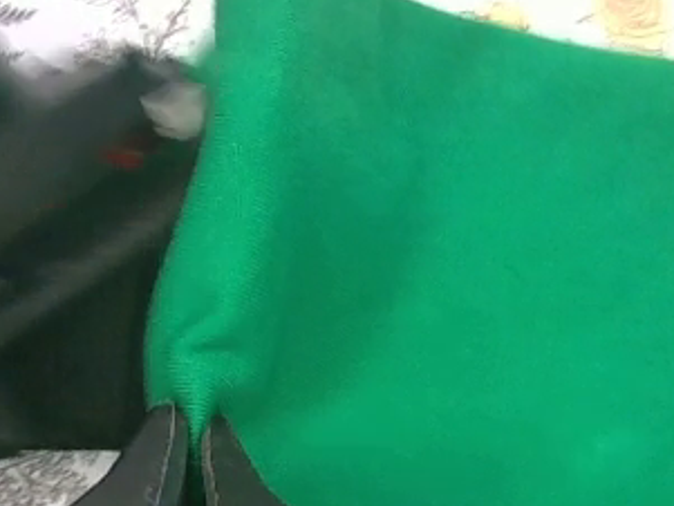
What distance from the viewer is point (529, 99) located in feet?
0.77

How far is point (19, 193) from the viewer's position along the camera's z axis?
5.23 inches

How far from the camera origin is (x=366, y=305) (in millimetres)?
207

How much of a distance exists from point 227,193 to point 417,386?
0.07 m

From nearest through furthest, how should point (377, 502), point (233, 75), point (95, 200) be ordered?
point (95, 200), point (233, 75), point (377, 502)

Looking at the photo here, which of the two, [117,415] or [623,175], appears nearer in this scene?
[117,415]

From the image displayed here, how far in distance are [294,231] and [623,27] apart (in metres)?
0.13

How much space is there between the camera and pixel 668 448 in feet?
0.74

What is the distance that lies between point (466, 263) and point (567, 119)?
0.152ft

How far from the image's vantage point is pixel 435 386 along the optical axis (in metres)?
0.21

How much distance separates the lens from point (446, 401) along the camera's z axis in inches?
8.38

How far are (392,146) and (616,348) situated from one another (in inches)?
2.96

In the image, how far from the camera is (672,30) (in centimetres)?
26.6

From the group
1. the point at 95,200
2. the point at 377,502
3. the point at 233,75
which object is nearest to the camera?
the point at 95,200

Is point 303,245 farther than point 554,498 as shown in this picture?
No

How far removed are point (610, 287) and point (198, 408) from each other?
126 millimetres

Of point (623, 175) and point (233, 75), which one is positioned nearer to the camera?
point (233, 75)

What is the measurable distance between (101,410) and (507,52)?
0.14 meters

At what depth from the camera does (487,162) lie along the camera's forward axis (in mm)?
229

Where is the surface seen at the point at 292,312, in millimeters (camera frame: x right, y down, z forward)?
(-10, 13, 190)

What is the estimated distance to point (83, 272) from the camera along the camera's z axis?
143 millimetres

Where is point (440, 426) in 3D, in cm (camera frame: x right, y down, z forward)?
(2.4, 4.1, 21.1)

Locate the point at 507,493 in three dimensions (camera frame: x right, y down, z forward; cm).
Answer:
(4.0, 5.8, 21.4)
